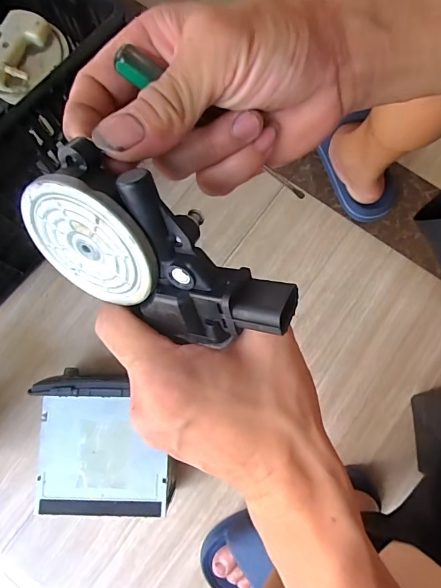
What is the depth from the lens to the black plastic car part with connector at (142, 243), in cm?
18.1
